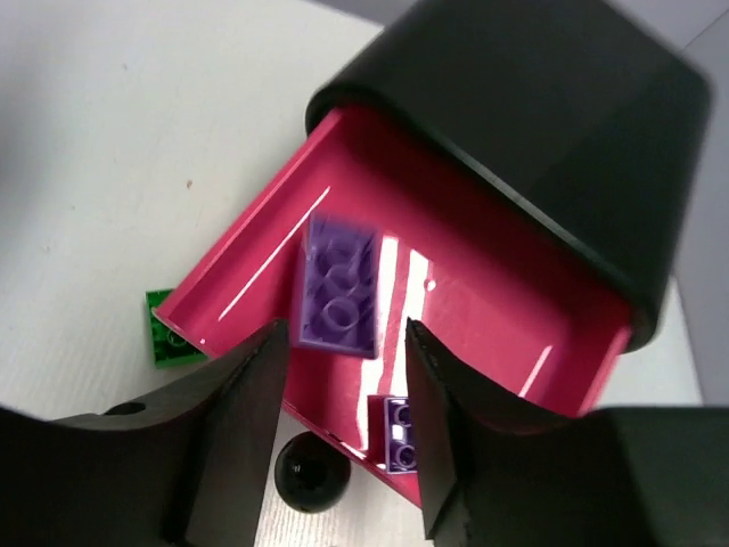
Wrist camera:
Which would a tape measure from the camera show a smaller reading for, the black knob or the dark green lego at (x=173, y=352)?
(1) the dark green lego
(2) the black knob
2
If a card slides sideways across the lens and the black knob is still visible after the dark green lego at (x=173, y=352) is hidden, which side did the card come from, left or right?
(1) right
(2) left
2
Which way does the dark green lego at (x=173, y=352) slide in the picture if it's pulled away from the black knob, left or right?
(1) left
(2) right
1
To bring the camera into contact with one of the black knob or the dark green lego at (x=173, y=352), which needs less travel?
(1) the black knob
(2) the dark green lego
1
